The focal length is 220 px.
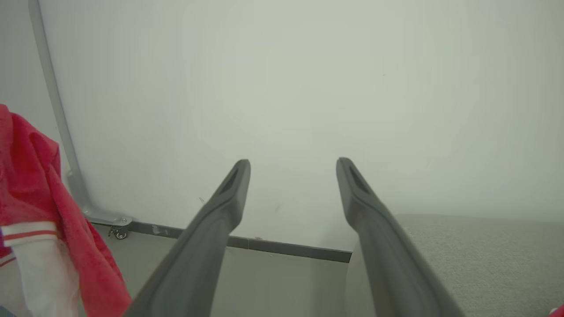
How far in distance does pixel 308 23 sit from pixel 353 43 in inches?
4.74

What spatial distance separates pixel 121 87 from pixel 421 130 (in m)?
0.916

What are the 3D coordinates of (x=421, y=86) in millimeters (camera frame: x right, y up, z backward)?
(349, 222, -534)

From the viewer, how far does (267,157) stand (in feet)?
2.271

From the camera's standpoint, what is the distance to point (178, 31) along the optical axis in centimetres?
58.6

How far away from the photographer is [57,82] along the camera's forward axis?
2.334 feet

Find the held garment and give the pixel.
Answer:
[39,211]

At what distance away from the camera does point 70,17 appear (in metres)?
0.619

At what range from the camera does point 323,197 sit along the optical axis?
2.364 feet

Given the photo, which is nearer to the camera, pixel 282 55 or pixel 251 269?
pixel 282 55

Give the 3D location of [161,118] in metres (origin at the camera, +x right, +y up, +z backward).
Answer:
(-0.391, 0.183, -0.699)

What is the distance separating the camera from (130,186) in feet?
2.702

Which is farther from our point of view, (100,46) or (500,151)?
(100,46)

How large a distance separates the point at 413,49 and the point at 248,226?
729mm

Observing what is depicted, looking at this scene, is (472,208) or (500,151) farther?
(472,208)

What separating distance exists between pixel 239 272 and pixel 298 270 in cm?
20.7

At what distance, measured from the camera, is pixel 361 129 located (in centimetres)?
60.8

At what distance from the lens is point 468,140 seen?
56.7 cm
